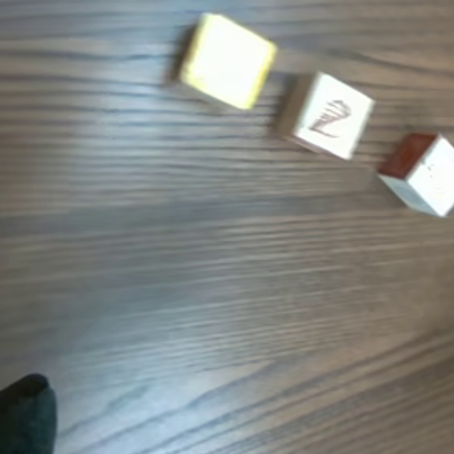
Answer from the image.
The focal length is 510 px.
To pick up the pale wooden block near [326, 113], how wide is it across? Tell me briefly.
Approximately 3.6 cm.
